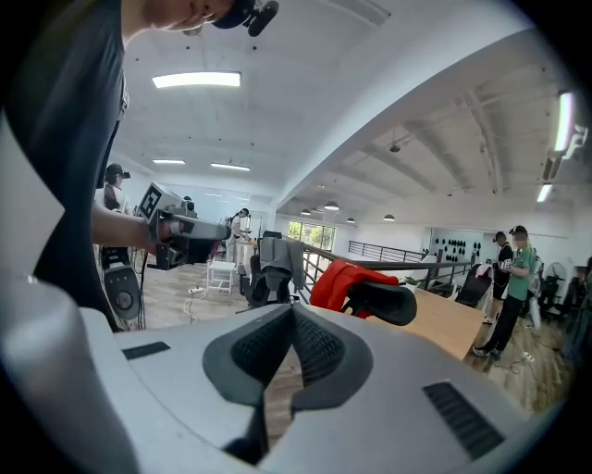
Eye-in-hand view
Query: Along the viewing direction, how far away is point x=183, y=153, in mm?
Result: ~4094 mm
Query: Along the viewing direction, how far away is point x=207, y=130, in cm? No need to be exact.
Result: ~316 cm
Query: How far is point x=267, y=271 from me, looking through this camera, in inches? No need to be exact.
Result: ~44 in
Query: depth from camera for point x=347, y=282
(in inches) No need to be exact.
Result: ~16 in
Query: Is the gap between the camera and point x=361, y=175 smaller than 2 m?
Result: no
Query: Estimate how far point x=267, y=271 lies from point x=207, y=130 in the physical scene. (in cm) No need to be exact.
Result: ~454 cm
